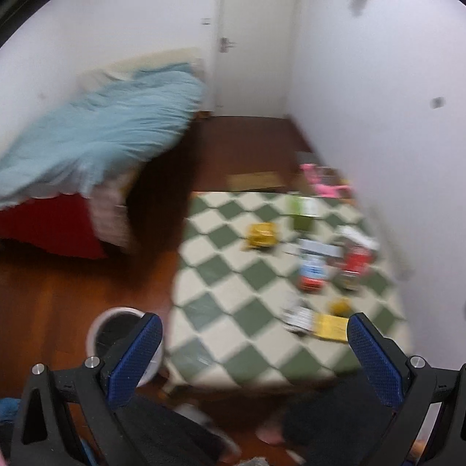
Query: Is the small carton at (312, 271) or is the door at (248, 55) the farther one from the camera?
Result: That's the door.
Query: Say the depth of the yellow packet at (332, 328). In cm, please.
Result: 43.5 cm.
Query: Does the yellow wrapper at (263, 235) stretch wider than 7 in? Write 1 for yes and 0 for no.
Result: 0
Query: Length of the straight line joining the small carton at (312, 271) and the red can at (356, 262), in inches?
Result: Close to 4.3 in.
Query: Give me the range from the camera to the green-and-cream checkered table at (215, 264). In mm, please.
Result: The depth is 529 mm.
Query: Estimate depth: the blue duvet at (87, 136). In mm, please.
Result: Somewhere near 775 mm.
